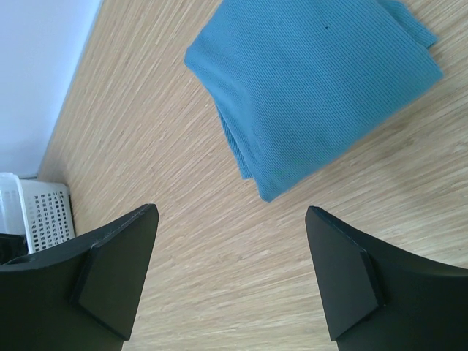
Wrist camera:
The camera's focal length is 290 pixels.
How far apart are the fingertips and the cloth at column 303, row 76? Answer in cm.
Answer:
About 12.0 centimeters
